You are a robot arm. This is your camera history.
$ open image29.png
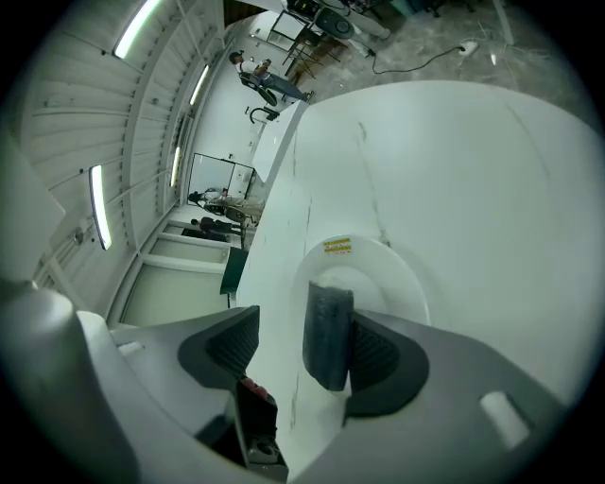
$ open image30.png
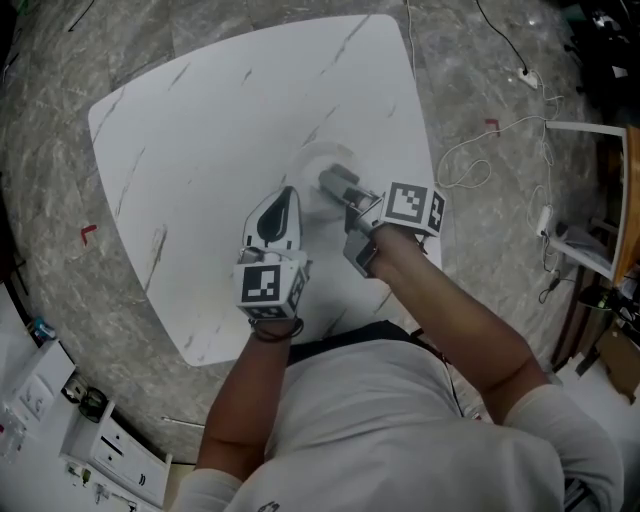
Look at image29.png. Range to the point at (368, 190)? 13.2 cm
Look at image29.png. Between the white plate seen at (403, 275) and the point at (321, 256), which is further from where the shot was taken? The point at (321, 256)
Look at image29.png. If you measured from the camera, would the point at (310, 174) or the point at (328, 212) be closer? The point at (328, 212)
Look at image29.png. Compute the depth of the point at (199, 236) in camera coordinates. 426.5 cm
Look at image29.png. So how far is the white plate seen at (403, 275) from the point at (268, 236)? 29.5 cm
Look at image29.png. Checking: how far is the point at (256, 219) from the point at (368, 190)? 362.7 cm
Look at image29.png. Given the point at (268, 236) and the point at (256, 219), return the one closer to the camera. The point at (268, 236)
